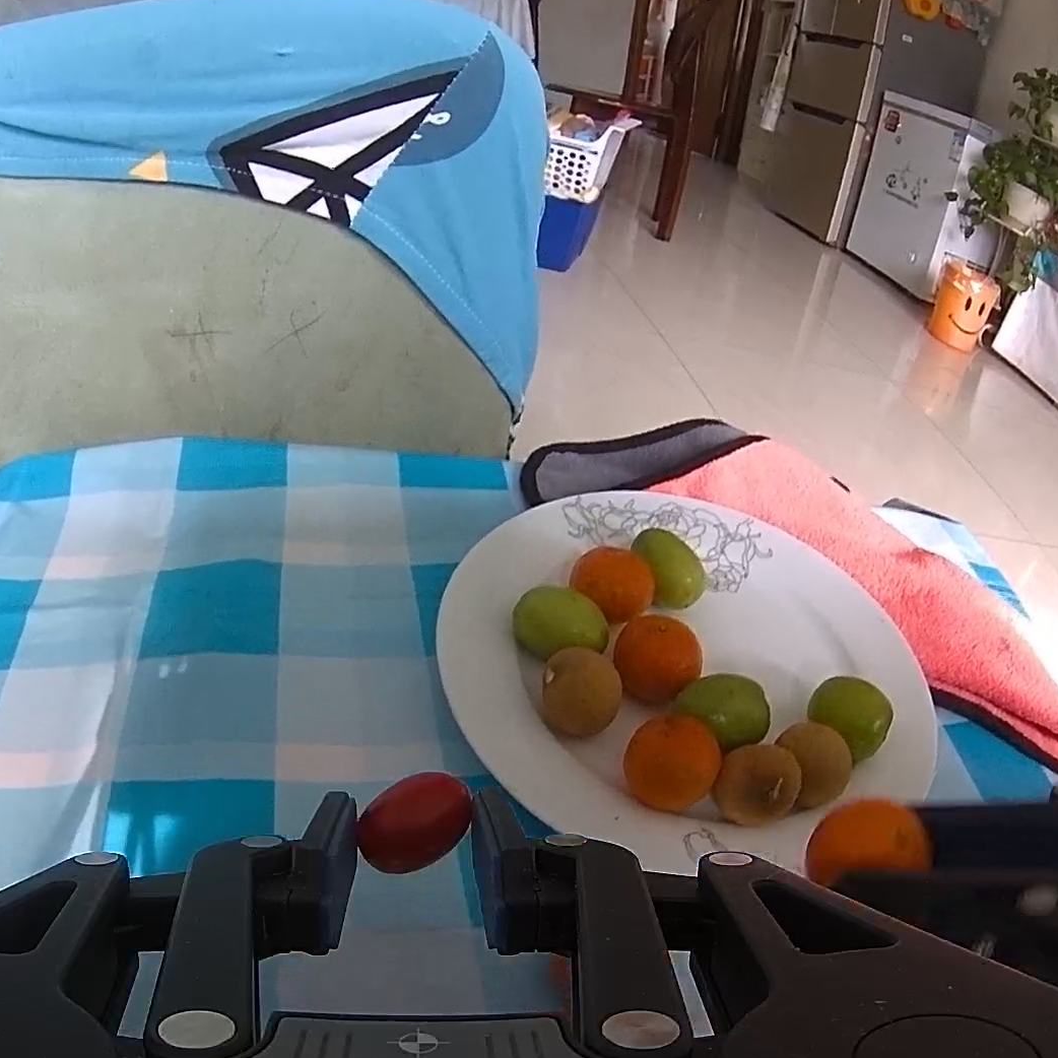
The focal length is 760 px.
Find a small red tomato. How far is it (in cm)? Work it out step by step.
Location: (414, 820)
Opposite edges: (391, 787), (440, 858)
Apparent span = sqrt((440 - 391)^2 + (858 - 787)^2) = 86 px
Real span: about 1.7 cm
Distance = focal length * real span / apparent span = 760 * 1.7 / 86 = 15.0 cm
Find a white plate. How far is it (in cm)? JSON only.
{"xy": [823, 595], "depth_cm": 30.9}
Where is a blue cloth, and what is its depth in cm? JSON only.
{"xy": [236, 126], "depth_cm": 27.0}
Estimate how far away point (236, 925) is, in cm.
7.9
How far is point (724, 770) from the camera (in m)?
0.225
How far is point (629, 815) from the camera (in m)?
0.227
